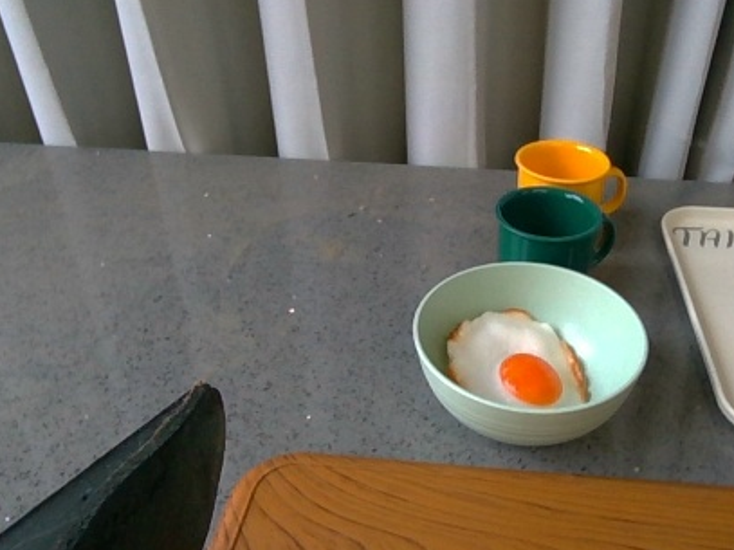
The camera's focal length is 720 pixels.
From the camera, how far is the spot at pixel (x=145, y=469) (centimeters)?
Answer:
8.2 cm
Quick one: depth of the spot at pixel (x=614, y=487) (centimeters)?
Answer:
34.9 cm
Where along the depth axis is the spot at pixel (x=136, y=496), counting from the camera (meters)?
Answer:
0.079 m
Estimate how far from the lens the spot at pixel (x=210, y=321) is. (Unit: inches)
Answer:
19.8 in
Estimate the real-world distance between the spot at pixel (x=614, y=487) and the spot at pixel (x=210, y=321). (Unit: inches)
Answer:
11.2 in
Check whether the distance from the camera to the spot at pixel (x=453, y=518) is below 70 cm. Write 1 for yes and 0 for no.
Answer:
1
